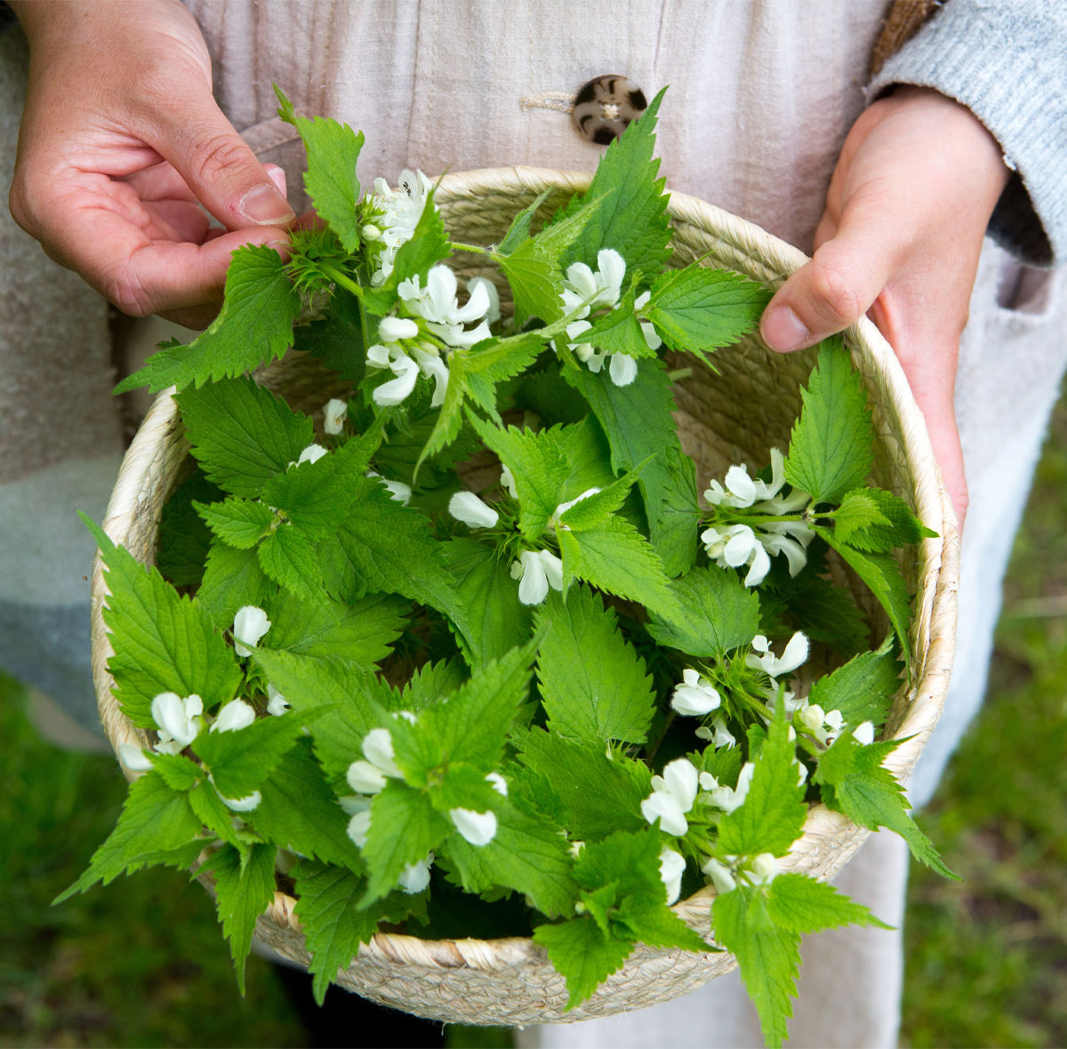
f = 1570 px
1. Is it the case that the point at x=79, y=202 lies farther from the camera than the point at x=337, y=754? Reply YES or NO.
YES
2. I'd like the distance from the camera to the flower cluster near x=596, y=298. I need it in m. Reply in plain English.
I'd estimate 0.469 meters.
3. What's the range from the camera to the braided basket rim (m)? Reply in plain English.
About 0.432 meters from the camera.
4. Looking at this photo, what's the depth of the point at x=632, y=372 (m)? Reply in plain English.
The point at x=632, y=372 sits about 0.480 meters away.
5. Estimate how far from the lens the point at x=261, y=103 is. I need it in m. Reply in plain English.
Estimated at 0.535 meters.
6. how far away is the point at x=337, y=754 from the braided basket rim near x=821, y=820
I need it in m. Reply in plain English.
Around 0.133 meters, point to point.
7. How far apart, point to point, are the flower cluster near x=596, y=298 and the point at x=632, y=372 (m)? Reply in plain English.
About 0.026 meters.
